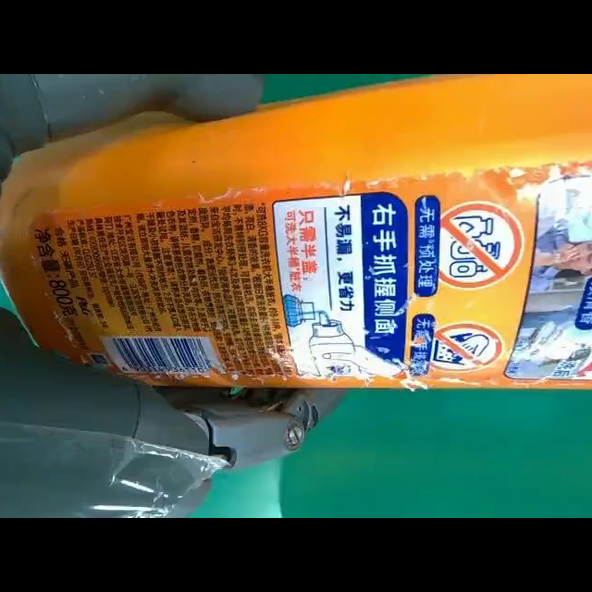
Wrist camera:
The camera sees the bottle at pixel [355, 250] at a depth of 4 inches.
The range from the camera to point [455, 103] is 3 inches.
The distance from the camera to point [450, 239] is 4 inches.
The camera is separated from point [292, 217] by 4 inches.
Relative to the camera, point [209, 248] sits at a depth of 4 inches.
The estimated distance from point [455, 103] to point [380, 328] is 2 inches.
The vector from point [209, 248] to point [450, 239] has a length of 2 inches.
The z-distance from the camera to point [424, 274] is 4 inches.
